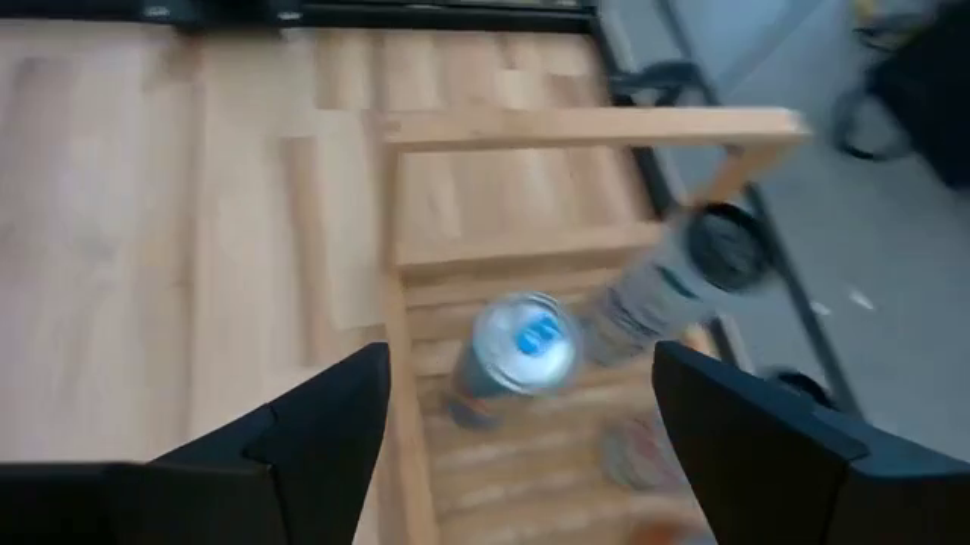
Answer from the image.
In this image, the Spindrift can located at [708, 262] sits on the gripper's right.
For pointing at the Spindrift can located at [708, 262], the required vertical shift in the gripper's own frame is down.
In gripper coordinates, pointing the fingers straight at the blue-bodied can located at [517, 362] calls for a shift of 0.01 meters right and 0.06 meters down.
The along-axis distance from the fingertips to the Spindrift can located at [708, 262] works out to 0.15 meters.
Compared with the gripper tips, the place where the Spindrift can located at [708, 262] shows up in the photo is higher.
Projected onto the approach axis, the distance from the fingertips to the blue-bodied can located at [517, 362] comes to 0.11 meters.
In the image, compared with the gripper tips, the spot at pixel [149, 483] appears lower.
